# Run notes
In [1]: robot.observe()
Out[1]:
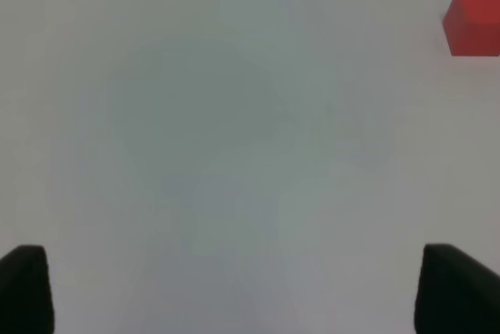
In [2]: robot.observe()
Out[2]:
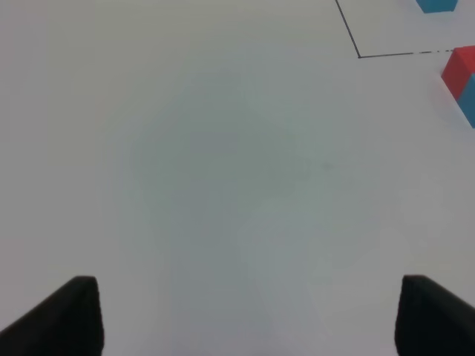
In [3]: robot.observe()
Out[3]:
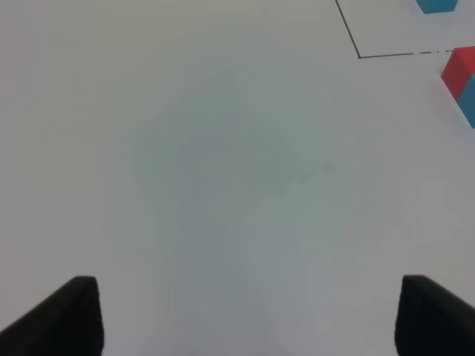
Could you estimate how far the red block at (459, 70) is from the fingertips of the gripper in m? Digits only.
0.429
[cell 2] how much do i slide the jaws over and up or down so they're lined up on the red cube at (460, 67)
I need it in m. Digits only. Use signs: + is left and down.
[-0.222, 0.000]
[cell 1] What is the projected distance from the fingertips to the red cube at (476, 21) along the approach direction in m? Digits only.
0.331
